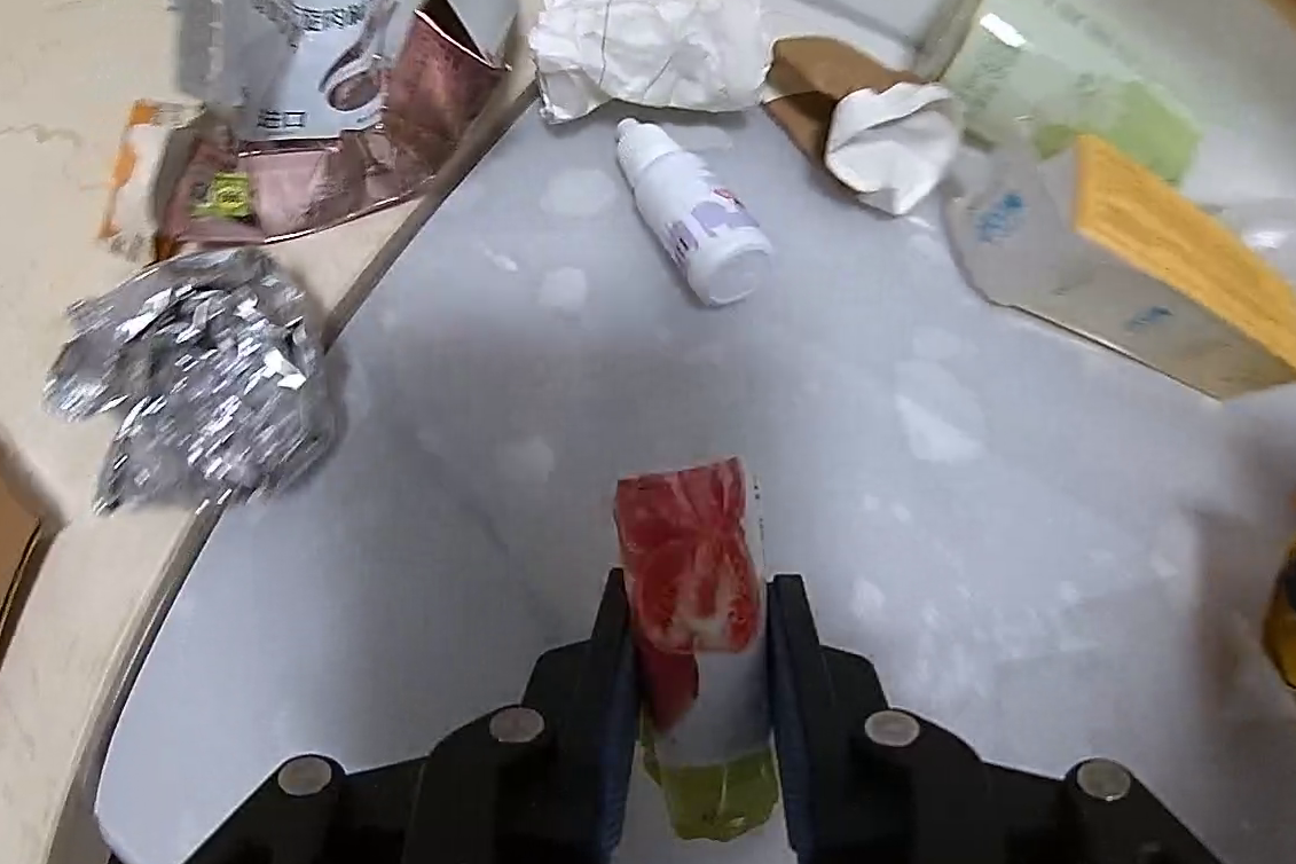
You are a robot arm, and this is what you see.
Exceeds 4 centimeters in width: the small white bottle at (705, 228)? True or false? false
